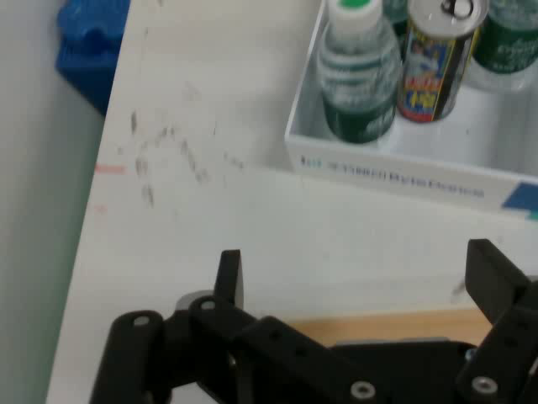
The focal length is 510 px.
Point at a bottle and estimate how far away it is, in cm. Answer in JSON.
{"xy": [359, 63], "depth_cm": 34.2}
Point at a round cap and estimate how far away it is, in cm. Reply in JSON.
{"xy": [351, 17], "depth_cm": 31.2}
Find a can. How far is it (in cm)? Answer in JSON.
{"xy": [441, 27], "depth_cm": 34.3}
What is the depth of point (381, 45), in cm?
33.7
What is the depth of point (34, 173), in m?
0.59
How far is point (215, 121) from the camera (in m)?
0.50
